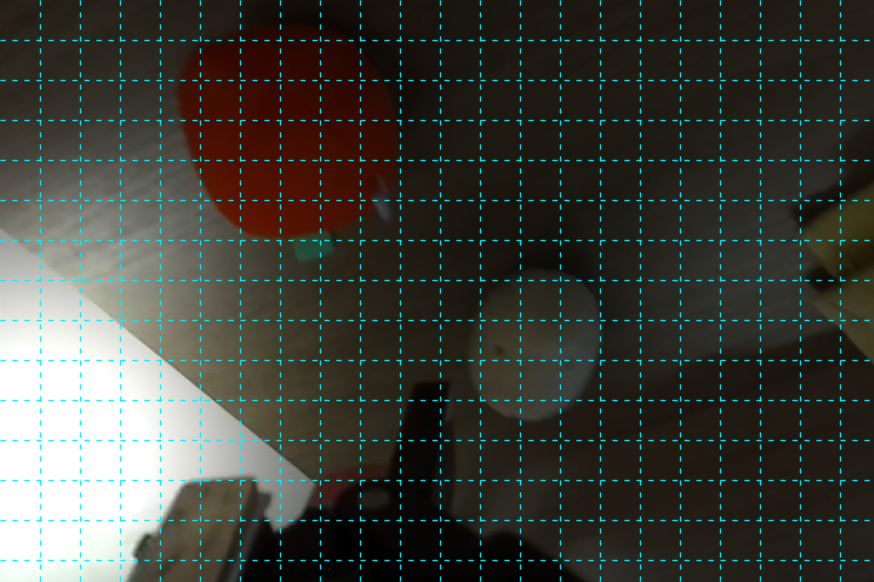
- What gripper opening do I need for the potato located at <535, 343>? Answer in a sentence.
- In reality, the potato located at <535, 343> is 4.2cm wide.
